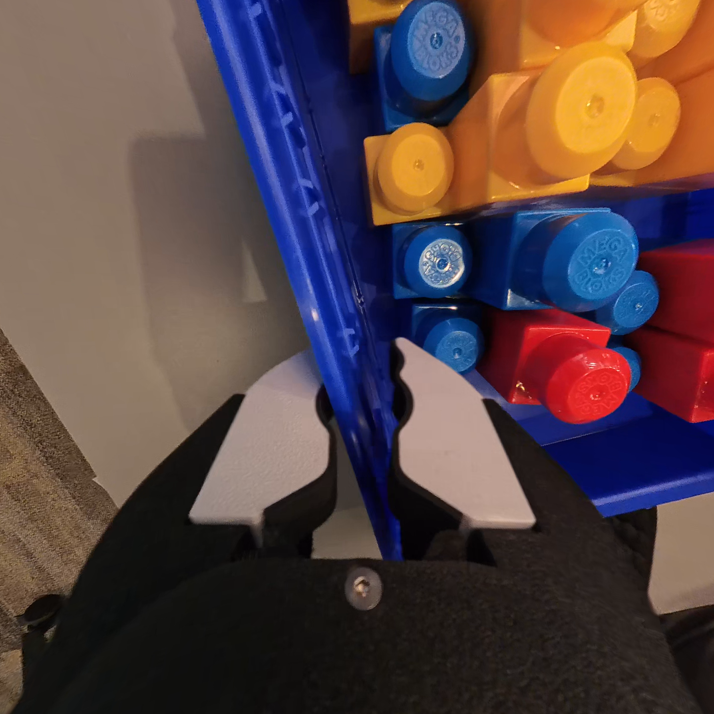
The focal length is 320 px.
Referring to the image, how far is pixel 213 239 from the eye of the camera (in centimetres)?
17.2

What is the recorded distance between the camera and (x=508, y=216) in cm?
10.4

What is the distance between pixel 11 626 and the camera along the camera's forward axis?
129.7 cm

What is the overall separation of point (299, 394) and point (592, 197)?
167mm

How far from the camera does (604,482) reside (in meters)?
0.182

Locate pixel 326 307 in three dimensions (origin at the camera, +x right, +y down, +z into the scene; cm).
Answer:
(-0.9, -1.5, 9.4)

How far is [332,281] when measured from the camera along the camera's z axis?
109 millimetres

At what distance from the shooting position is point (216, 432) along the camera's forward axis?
83 millimetres

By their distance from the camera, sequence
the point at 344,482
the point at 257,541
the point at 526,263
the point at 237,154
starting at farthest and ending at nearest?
the point at 344,482, the point at 237,154, the point at 526,263, the point at 257,541

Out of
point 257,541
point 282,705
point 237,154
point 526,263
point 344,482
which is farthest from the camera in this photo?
point 344,482

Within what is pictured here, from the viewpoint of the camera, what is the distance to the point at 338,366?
0.093 metres

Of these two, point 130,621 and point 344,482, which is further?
point 344,482

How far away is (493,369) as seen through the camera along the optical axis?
13.6cm

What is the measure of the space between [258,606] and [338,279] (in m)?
0.099

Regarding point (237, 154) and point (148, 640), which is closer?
point (148, 640)

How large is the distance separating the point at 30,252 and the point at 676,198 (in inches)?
13.07

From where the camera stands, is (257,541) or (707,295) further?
(707,295)

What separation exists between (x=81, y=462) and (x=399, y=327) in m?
1.314

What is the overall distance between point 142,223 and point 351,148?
11.2 cm

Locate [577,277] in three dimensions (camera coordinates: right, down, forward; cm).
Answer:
(6.0, -2.2, 8.5)

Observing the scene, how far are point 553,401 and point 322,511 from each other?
82 millimetres

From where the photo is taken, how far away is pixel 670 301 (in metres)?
0.129

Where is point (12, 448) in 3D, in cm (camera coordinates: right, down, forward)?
(-106.9, 28.2, 103.5)
